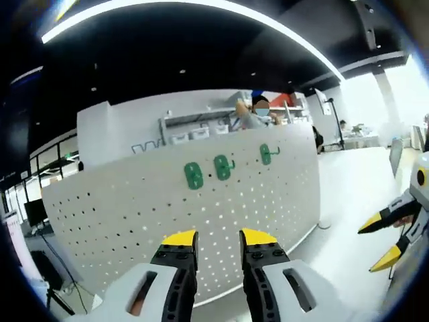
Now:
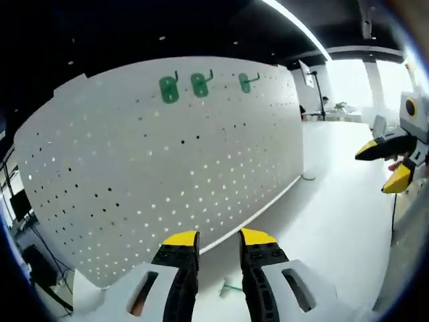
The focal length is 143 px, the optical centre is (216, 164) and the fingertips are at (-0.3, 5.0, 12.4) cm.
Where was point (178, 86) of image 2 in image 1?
[202, 171]
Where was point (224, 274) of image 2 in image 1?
[235, 314]
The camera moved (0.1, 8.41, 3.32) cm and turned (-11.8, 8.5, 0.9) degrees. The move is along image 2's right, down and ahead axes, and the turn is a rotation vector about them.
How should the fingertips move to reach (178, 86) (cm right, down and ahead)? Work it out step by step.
Same point in image 1: (202, 171)
Lens distortion: too large to triangulate
Depth ≈ 18.7 cm
Right of the camera ≈ -5.8 cm
Down from the camera ≈ -11.7 cm
Offset = (right, down, depth) − fingertips = (-5.8, -11.7, 18.7) − (-0.3, 5.0, 12.4) = (-5.5, -16.7, 6.3) cm
Is that point where the fingertips would close? no
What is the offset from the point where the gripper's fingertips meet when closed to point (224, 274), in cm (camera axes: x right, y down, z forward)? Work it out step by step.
Same point in image 1: (235, 314)
Lens distortion: too large to triangulate
Depth ≈ 20.4 cm
Right of the camera ≈ 1.4 cm
Down from the camera ≈ 20.1 cm
Offset = (right, down, depth) − fingertips = (1.4, 20.1, 20.4) − (-0.3, 5.0, 12.4) = (1.7, 15.1, 8.0) cm
Is that point where the fingertips would close? no
